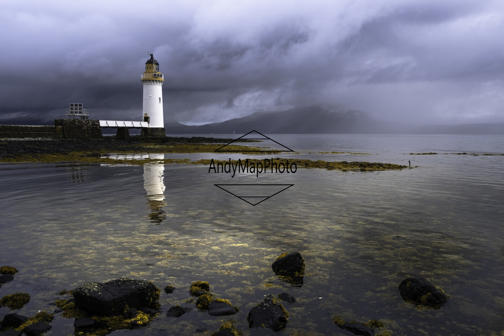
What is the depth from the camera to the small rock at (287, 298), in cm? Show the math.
Edge pixels: (278, 294), (295, 300)
Physical span across the view ≈ 31.3 cm
Apparent span = √((295 - 278)² + (300 - 294)²) = 18 px
Focal length ≈ 340 px
Depth = focal length × physical span / apparent span = 340 × 31.3 / 18 = 591.2 cm
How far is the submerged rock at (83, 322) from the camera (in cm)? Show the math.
Edge pixels: (73, 323), (95, 322)
Physical span across the view ≈ 32.5 cm
Apparent span = √((95 - 73)² + (323 - 322)²) = 22 px
Depth = focal length × physical span / apparent span = 340 × 32.5 / 22 = 502.3 cm
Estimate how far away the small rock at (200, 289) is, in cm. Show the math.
Edge pixels: (189, 288), (209, 288)
Physical span across the view ≈ 35.7 cm
Apparent span = 209 - 189 = 20 px
Depth = focal length × physical span / apparent span = 340 × 35.7 / 20 = 606.9 cm
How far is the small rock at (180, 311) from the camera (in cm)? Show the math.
Edge pixels: (168, 309), (190, 310)
Physical span across the view ≈ 35.1 cm
Apparent span = √((190 - 168)² + (310 - 309)²) = 22 px
Depth = focal length × physical span / apparent span = 340 × 35.1 / 22 = 542.5 cm
